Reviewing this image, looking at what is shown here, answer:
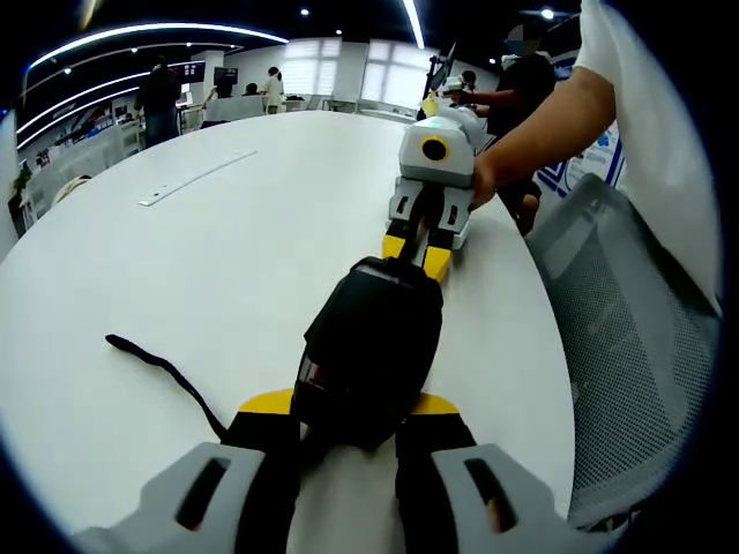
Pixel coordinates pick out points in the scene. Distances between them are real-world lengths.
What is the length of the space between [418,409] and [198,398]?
4.62 inches

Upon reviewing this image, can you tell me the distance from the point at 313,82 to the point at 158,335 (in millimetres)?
6347

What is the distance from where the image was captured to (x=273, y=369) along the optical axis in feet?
0.452

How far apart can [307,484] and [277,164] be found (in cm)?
47.4

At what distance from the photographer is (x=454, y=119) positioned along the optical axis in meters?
0.194

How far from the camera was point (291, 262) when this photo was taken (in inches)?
8.34

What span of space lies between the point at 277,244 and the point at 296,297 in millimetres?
73

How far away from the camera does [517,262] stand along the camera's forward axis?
0.289 m

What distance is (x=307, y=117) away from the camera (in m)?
1.060

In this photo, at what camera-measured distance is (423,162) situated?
0.700 ft

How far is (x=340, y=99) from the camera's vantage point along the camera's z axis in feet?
14.539

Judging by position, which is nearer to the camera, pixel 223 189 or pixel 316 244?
pixel 316 244

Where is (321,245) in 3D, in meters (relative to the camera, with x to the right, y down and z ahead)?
(-0.037, -0.037, 0.237)

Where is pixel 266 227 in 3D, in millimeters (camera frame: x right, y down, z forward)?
(-101, -59, 246)

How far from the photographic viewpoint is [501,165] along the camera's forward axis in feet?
0.860

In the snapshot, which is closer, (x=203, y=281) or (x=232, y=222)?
(x=203, y=281)

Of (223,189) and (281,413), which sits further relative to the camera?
(223,189)

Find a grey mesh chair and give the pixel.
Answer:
(629,345)
